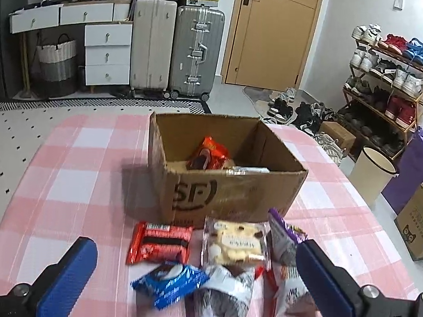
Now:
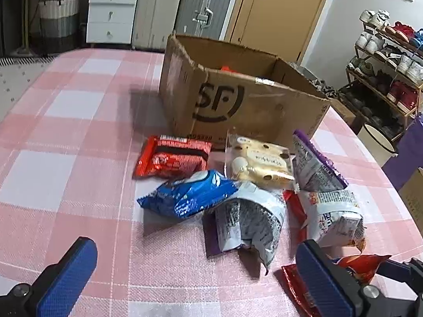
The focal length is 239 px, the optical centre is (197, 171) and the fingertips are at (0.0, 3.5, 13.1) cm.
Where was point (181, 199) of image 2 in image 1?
[160, 294]
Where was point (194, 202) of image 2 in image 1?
[171, 295]
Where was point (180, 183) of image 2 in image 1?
[161, 276]
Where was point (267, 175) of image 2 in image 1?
[239, 259]
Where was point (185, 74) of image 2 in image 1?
[162, 170]
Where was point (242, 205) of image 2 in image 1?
[213, 291]
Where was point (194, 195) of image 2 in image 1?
[170, 289]
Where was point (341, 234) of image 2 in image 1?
[308, 303]
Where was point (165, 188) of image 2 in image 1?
[151, 279]
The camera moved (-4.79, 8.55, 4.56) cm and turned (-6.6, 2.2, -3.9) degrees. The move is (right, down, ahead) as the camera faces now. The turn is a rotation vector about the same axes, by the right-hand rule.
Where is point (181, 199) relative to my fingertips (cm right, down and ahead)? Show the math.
In image 1: (160, 294)
Lens distortion: too large to triangulate
Estimated depth ≈ 22.0 cm
Right of the camera = (x - centre x) · depth / focal length = (181 - 197) · 22.0 / 239 = -1.5 cm
Down from the camera = (y - centre y) · depth / focal length = (199 - 171) · 22.0 / 239 = 2.6 cm
From the fingertips = (right, down, depth) - fingertips = (-1.5, 2.6, 22.0) - (0.0, 3.5, 13.1) = (-1.5, -0.9, 8.9) cm
Between the fingers? no
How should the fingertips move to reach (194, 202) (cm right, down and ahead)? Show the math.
In image 1: (171, 295)
Lens distortion: too large to triangulate
Estimated depth ≈ 22.4 cm
Right of the camera = (x - centre x) · depth / focal length = (194 - 197) · 22.4 / 239 = -0.3 cm
Down from the camera = (y - centre y) · depth / focal length = (202 - 171) · 22.4 / 239 = 2.9 cm
From the fingertips = (right, down, depth) - fingertips = (-0.3, 2.9, 22.4) - (0.0, 3.5, 13.1) = (-0.3, -0.6, 9.3) cm
Between the fingers? no
